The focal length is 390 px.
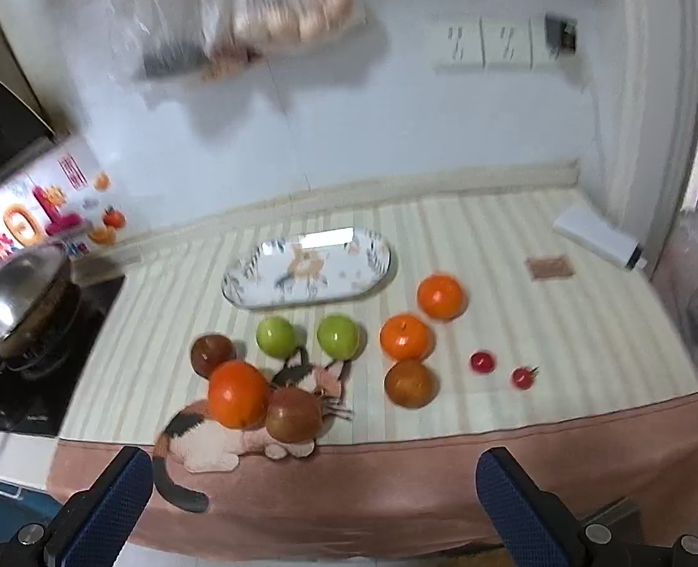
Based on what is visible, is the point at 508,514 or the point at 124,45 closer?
the point at 508,514

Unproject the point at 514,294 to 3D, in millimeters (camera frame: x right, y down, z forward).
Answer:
(240, 10, 535)

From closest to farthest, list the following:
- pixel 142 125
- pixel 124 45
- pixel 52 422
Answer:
pixel 124 45, pixel 52 422, pixel 142 125

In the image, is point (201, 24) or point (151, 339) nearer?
point (201, 24)

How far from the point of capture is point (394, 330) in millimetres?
480

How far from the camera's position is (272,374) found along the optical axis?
20.33 inches

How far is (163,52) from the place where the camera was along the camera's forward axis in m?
0.45

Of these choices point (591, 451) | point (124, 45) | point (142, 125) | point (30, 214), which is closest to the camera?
point (591, 451)

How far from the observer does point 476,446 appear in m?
0.39

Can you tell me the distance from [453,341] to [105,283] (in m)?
0.76

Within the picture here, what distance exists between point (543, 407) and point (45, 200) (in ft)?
3.51

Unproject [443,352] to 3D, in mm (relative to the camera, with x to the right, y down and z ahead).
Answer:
(122, 86, 489)

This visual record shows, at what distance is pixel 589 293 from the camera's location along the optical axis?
51.0 cm

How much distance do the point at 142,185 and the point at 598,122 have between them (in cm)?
92.2

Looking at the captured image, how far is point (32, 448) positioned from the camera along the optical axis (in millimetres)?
478

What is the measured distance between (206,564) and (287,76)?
1339 millimetres

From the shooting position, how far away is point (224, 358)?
516 millimetres

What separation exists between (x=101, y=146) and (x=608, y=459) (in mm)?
990

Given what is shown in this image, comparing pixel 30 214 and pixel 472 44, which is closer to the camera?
pixel 472 44

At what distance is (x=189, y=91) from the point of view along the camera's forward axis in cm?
60.4

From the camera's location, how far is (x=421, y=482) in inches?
14.67

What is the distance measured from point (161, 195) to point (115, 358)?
0.36 meters

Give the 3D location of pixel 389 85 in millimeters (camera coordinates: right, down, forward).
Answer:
(75, -345, 616)
